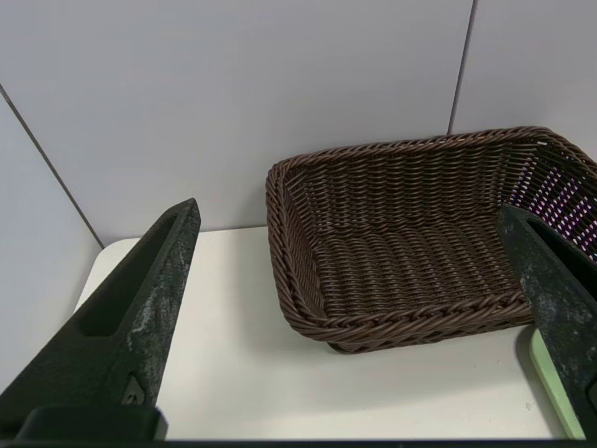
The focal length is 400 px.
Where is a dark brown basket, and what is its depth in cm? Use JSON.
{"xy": [395, 277], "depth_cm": 39.5}
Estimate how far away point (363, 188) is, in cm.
41.2
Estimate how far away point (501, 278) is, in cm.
38.8
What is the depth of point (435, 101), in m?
0.379
